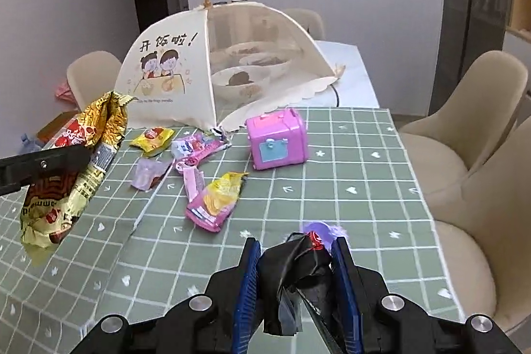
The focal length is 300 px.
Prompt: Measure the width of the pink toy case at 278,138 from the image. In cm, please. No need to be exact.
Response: 9 centimetres

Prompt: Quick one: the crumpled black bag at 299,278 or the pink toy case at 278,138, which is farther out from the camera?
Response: the pink toy case

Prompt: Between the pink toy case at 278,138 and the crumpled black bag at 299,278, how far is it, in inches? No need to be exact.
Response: 14 inches

